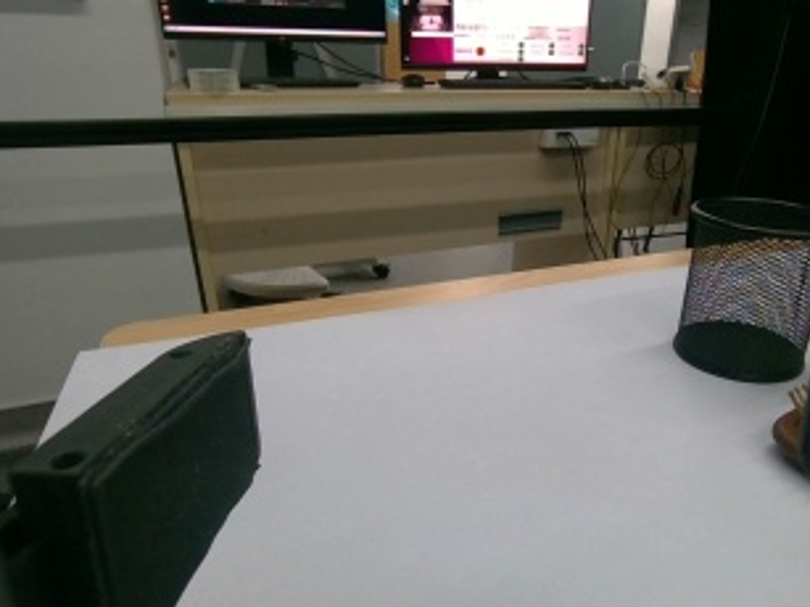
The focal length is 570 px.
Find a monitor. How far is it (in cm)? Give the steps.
Location: (486, 38)
Edges: (402, 38), (587, 38)
Size in pixels = 587 - 402 = 185 px
True size ≈ 59.5 cm
Distance = focal length · true size / size in pixels = 570 · 59.5 / 185 = 183.3 cm
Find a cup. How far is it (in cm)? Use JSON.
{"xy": [766, 241], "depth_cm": 32.2}
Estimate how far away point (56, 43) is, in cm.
109.1
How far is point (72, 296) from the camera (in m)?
1.26
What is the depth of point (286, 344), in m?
0.40
